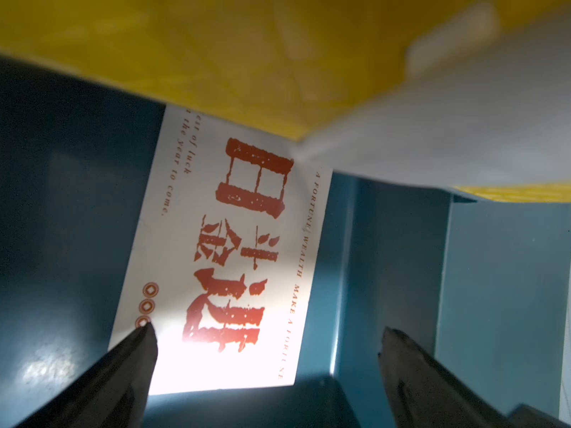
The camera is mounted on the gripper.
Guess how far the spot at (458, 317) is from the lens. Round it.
23 cm
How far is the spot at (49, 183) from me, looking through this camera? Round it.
9 cm
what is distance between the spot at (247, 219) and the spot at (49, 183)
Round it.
8 cm
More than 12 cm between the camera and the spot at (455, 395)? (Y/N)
N
